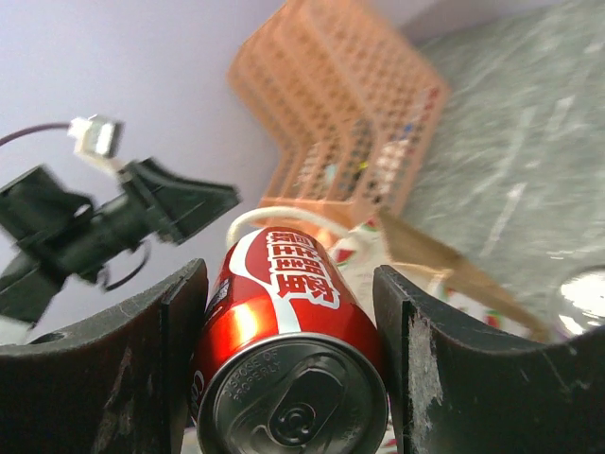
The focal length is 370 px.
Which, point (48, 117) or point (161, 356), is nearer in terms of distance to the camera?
point (161, 356)

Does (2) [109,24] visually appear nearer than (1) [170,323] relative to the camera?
No

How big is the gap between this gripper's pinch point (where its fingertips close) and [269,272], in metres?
0.029

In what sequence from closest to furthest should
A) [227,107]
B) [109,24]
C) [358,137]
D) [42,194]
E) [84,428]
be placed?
[84,428], [42,194], [358,137], [109,24], [227,107]

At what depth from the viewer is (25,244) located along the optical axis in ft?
1.181

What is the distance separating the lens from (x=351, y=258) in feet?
1.356

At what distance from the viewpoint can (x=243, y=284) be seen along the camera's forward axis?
0.391 feet

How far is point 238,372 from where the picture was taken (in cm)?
9.2

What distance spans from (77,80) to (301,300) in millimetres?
748

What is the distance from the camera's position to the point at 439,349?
7.7 centimetres

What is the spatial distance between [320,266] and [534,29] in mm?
574

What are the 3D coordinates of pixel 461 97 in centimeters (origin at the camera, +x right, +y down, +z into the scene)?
(23.7, -19.7, 57.6)

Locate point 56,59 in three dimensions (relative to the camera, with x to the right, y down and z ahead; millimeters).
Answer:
(-442, -288, 642)

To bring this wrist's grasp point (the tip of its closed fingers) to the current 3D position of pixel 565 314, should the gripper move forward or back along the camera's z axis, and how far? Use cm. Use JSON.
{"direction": "forward", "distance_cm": 8.6}

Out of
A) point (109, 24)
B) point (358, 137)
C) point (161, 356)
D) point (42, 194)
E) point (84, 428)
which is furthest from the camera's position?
point (109, 24)

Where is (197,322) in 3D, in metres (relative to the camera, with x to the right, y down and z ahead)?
(-0.036, 0.031, 0.117)

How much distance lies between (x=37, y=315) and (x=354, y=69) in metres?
0.497

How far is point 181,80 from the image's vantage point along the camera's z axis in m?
0.739

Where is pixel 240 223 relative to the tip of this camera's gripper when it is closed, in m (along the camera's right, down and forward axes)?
(-0.069, -0.017, 0.242)

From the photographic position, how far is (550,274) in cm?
36.3

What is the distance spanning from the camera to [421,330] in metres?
0.088

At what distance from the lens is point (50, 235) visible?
36.4cm

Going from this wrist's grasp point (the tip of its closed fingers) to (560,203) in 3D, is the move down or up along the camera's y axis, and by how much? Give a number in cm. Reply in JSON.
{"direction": "up", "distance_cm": 3.8}

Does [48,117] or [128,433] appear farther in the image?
[48,117]

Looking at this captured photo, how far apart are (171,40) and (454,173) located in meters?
0.585

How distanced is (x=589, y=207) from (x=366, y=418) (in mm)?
374

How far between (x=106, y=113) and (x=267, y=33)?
0.336 m
